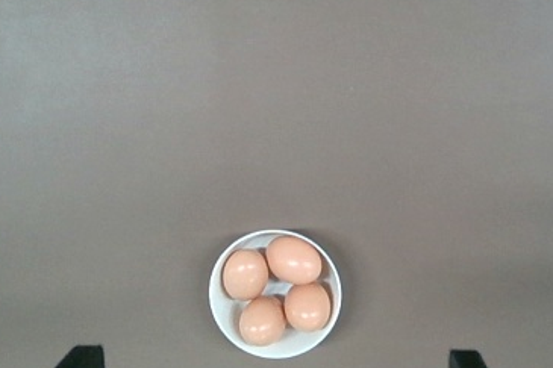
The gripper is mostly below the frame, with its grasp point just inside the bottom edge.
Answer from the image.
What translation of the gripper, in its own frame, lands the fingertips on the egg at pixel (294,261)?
9 mm to the left, 81 mm down, 351 mm forward
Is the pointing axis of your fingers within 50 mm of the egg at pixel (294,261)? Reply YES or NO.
NO
